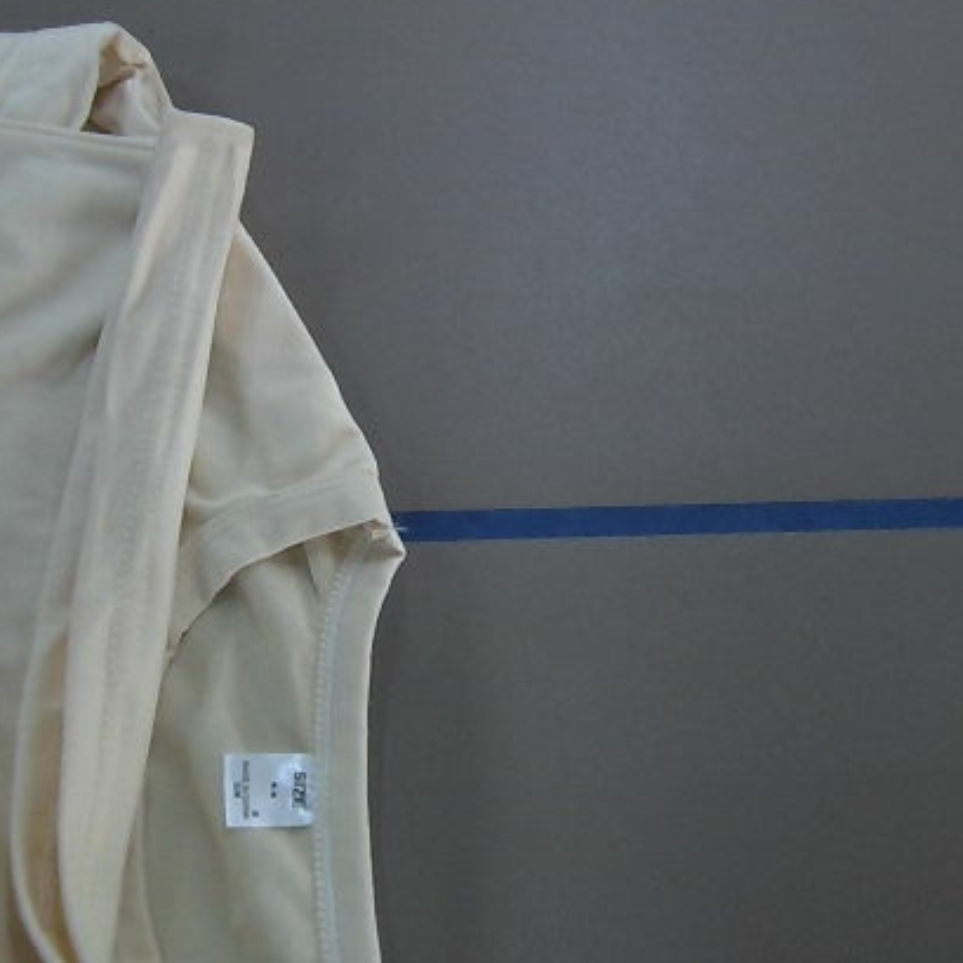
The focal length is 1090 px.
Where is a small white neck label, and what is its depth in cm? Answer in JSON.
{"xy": [269, 785], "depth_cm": 31.3}
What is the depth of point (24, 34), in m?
0.372
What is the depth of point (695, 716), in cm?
32.9
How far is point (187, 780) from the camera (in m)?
0.314
